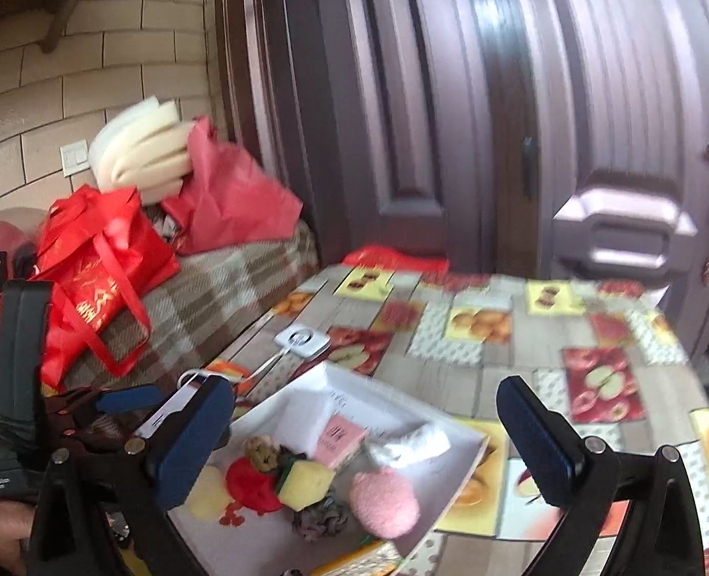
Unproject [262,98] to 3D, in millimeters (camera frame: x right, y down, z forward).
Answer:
(-270, -548, 766)

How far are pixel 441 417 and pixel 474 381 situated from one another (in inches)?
4.62

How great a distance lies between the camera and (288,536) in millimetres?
238

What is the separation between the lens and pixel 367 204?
994 millimetres

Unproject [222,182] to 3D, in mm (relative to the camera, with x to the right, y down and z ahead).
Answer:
(-295, -233, 629)

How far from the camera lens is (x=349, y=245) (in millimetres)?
1083

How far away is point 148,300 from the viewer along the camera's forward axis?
0.51 m

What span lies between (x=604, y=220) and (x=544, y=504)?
2.564 ft

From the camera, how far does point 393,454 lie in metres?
0.29

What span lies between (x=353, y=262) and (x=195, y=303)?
0.52m

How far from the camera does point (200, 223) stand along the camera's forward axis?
25.48 inches

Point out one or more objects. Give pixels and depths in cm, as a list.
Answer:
- door [598,145]: 58.2 cm

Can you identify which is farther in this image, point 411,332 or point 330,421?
point 411,332

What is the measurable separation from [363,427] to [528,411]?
28.2cm

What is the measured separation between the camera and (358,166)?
950 mm

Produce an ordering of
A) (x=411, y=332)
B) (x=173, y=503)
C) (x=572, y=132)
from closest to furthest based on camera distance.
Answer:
1. (x=173, y=503)
2. (x=411, y=332)
3. (x=572, y=132)

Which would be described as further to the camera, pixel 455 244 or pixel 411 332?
pixel 455 244

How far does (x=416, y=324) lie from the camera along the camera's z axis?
55.5 cm
